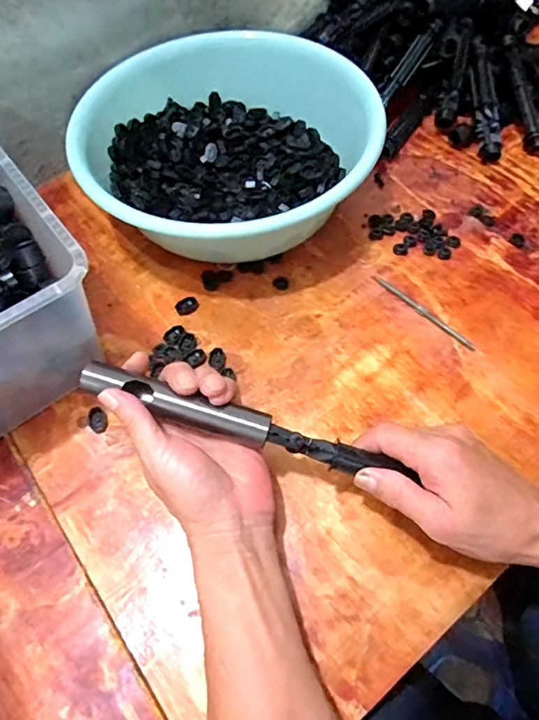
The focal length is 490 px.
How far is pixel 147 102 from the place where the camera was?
554 mm

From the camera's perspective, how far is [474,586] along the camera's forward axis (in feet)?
1.158

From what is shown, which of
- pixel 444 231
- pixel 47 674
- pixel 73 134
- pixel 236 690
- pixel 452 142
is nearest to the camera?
pixel 236 690

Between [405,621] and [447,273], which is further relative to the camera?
[447,273]

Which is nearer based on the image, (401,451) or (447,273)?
(401,451)

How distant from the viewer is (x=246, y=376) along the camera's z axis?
44.3 centimetres

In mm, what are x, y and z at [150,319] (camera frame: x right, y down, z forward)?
(-117, -39, 480)

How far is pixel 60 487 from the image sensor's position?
1.319 ft

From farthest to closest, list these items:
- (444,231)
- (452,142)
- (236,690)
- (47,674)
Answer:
(452,142) → (444,231) → (47,674) → (236,690)

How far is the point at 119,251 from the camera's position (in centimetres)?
52.1

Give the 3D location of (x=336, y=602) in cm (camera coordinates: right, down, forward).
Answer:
(4.9, 17.5, 35.2)

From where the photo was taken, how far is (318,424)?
0.420m

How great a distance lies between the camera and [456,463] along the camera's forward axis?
30.4 cm

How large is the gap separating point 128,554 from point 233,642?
0.121m

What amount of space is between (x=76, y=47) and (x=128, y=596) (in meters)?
0.531

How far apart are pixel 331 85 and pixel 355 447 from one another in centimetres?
39.9

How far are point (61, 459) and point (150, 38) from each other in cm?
46.7

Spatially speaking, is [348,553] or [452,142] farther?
[452,142]

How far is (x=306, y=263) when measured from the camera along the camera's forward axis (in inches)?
20.02

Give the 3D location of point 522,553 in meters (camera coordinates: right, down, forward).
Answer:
(0.157, 0.120, 0.303)

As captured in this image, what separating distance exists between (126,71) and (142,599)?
20.51 inches

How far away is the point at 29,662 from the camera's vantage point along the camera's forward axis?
13.42 inches

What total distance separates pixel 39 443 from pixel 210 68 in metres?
0.448
